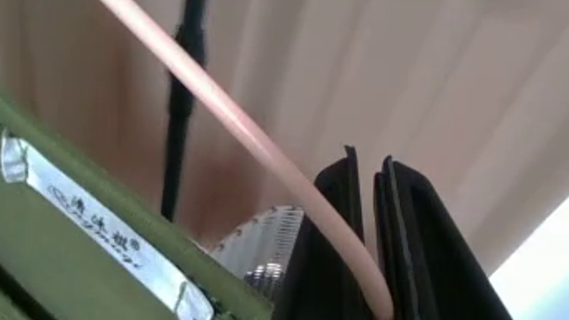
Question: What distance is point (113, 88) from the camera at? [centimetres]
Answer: 79.1

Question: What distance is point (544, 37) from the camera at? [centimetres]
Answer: 74.4

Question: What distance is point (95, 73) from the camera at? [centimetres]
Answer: 76.6

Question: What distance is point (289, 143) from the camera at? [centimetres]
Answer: 89.2

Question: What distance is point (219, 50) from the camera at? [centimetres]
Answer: 73.5

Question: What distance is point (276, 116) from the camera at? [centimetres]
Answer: 83.8

